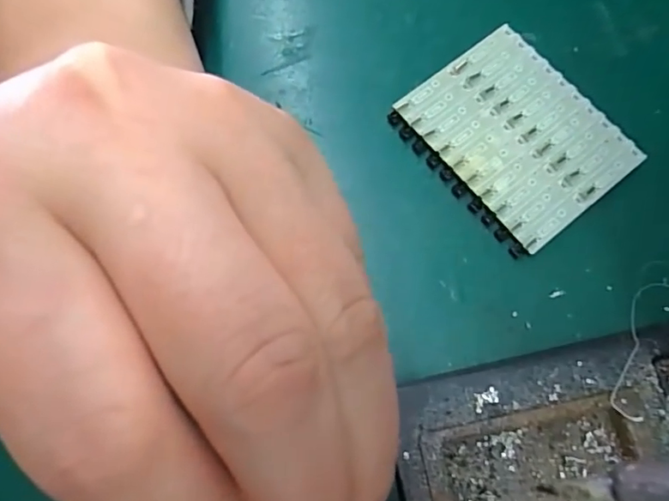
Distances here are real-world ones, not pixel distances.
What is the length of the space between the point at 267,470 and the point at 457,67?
0.185 metres

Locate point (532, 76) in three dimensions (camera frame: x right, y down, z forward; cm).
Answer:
(8.2, -7.2, 20.9)

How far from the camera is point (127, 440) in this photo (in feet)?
0.211

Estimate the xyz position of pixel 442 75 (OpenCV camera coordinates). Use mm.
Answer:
(45, -72, 208)

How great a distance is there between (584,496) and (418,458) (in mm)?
59

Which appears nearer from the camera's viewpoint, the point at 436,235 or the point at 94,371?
the point at 94,371

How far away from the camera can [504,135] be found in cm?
20.1

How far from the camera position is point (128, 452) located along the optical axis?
0.064 m

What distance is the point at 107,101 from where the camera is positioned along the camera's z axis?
72 mm

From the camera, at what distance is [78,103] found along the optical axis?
0.235ft

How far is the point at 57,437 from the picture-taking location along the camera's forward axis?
63 mm

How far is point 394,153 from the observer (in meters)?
0.205

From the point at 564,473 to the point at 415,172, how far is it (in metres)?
0.120

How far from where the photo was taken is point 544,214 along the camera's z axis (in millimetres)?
192

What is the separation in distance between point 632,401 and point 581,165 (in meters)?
0.089

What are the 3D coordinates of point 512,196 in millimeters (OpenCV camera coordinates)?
(69, -21, 194)

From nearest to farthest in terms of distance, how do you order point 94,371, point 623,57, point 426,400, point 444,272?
point 94,371, point 426,400, point 444,272, point 623,57

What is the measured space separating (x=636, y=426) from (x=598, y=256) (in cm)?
6.2

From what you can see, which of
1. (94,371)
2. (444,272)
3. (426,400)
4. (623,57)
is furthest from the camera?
(623,57)

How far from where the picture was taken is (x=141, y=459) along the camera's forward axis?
6.5 cm

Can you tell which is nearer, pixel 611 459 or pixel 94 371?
pixel 94 371

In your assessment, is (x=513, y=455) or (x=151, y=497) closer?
(x=151, y=497)
